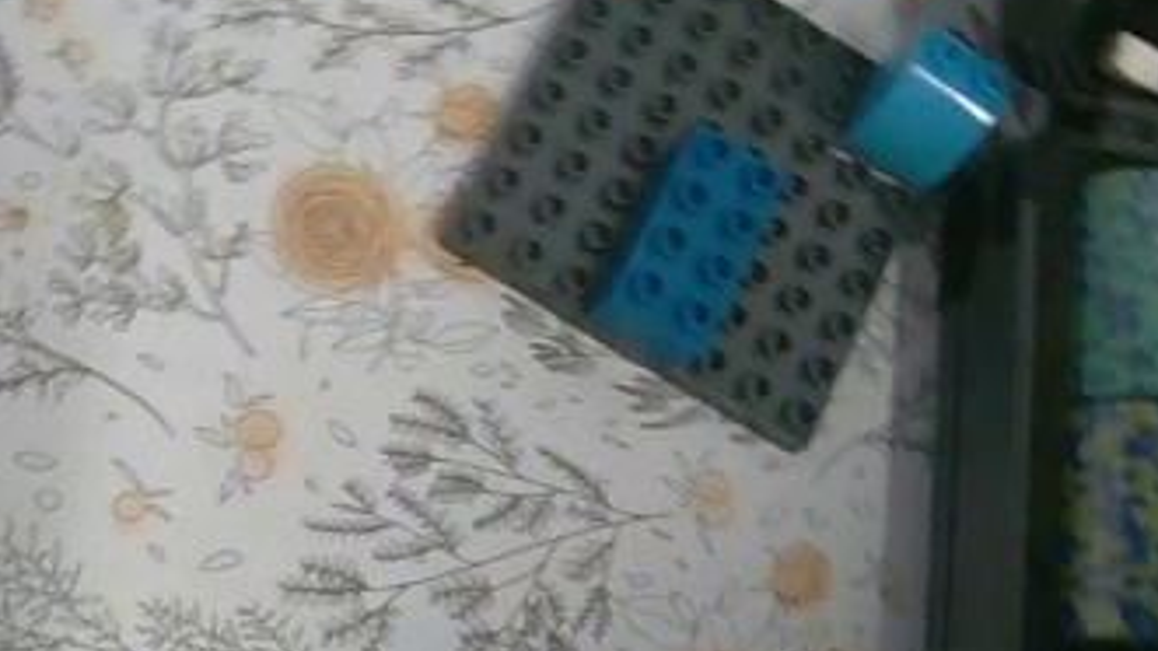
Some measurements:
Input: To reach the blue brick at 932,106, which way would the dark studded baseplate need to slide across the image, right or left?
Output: right
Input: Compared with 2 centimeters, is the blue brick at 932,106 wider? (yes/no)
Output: yes
